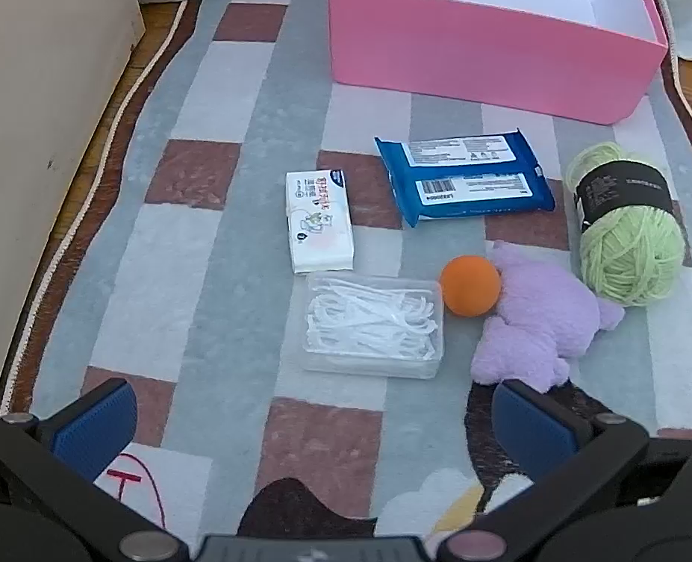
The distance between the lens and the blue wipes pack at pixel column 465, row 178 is 0.405 metres.
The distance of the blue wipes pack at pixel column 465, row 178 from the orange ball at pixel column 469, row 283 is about 0.088 metres.
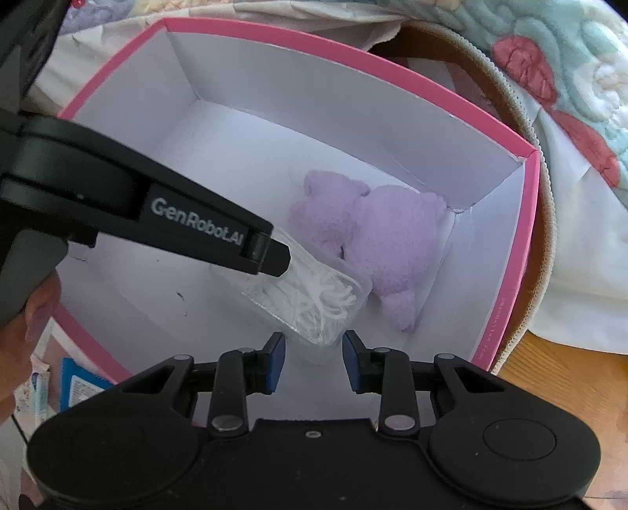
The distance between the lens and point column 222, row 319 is 0.203 metres.
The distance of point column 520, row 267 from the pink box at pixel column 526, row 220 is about 0.028 metres.
